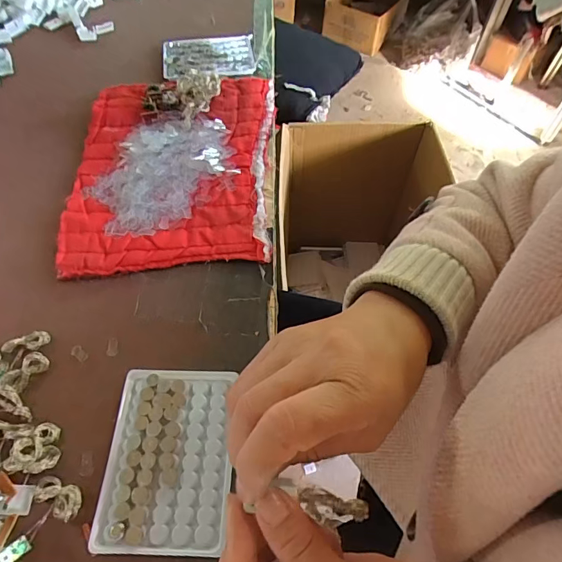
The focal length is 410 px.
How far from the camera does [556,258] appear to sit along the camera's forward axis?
0.669 feet

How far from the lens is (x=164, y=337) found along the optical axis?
37.2cm

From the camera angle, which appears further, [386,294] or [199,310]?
[199,310]

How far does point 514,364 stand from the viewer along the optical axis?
202mm

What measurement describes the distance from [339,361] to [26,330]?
1.052ft

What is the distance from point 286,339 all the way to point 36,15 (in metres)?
0.765

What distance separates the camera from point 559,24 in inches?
52.58

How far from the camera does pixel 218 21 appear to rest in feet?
2.259

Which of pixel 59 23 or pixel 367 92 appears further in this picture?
pixel 367 92

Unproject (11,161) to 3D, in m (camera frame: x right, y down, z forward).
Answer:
(-0.330, -0.146, 0.502)

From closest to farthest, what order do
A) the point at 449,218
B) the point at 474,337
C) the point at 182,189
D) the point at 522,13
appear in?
the point at 474,337, the point at 449,218, the point at 182,189, the point at 522,13

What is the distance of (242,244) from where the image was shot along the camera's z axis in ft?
1.374

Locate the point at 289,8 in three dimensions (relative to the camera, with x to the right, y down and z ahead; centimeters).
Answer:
(4.1, -130.0, 195.7)

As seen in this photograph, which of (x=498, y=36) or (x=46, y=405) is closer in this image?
(x=46, y=405)

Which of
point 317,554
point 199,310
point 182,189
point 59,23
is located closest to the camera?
point 317,554

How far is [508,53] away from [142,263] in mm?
2033

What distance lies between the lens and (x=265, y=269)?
408 millimetres

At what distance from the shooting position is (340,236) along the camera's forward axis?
1201mm

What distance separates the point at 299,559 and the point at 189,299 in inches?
10.11

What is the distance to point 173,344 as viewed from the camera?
0.368 meters

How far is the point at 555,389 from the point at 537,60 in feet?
6.173

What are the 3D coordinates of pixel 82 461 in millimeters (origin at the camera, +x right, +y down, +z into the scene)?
(-153, 139, 316)

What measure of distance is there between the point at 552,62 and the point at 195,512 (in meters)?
2.080
